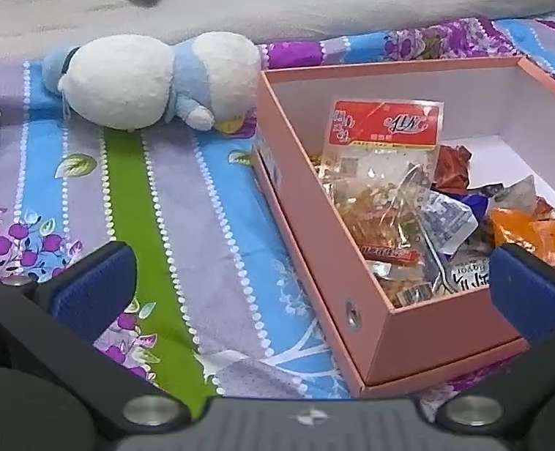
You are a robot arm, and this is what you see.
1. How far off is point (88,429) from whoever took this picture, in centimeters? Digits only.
6.0
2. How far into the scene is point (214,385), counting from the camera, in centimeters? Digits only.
40.5
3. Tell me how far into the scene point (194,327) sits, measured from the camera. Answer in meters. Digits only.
0.440
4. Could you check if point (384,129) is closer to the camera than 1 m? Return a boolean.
True
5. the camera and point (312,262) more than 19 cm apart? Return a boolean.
True
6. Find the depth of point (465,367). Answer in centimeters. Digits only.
40.3
